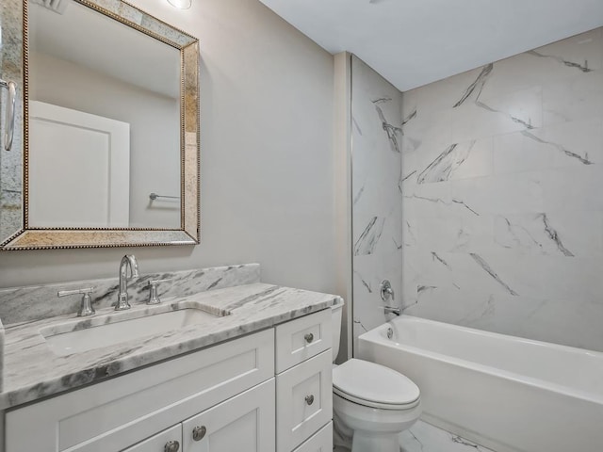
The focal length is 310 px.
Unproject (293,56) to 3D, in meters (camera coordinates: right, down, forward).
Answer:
(-0.05, -1.04, 1.91)

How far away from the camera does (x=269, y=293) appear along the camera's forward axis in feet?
4.36

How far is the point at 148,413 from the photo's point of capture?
2.33 ft

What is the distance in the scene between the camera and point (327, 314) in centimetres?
123

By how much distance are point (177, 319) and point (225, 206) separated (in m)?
0.58

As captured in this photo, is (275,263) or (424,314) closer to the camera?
(275,263)

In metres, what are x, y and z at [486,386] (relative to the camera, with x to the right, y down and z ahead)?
(1.02, 0.89, 1.73)

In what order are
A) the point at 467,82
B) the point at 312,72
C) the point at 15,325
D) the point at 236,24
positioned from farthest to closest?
the point at 467,82, the point at 312,72, the point at 236,24, the point at 15,325

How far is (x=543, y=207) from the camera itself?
2158mm

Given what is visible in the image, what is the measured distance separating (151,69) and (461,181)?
228 cm

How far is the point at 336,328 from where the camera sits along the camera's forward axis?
180cm

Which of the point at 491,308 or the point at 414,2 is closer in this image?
the point at 414,2

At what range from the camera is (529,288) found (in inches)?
86.7

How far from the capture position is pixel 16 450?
1.79 feet

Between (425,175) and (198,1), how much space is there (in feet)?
6.87

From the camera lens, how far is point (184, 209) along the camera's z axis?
134 cm

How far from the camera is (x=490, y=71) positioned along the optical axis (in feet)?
7.82

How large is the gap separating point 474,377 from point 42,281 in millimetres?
2075

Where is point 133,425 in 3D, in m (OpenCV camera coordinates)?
(-0.37, 0.44, 0.68)

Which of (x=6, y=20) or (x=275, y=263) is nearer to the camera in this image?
(x=6, y=20)

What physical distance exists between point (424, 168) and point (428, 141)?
0.75 ft

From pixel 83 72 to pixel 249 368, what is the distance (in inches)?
45.5

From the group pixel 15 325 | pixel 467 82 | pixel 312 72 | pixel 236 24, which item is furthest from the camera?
pixel 467 82
